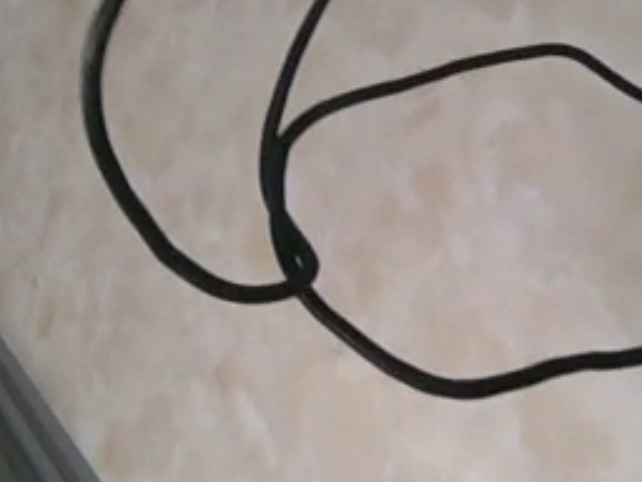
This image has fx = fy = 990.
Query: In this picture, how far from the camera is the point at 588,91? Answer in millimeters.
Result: The depth is 199 millimeters.
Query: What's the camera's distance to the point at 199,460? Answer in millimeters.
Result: Looks like 289 millimeters.
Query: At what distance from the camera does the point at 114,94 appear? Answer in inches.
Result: I'd say 15.1 inches.
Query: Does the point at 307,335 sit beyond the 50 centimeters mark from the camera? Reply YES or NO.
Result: NO
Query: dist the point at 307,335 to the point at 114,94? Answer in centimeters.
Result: My estimate is 16.5 centimeters.
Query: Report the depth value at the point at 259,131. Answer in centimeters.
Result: About 29.4 centimeters.
